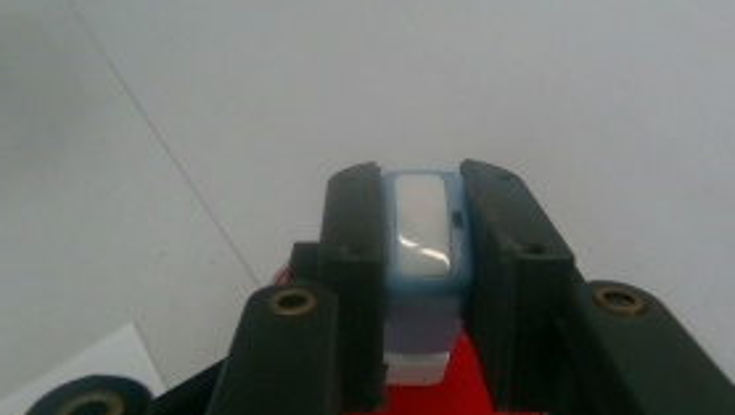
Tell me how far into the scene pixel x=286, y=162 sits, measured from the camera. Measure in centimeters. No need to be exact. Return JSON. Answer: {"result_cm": 20}
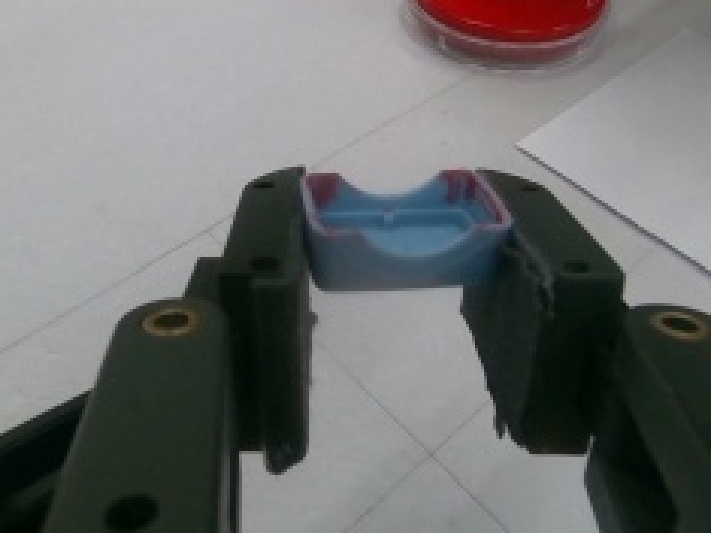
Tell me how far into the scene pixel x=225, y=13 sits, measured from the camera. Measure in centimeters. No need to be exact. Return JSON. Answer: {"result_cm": 27}
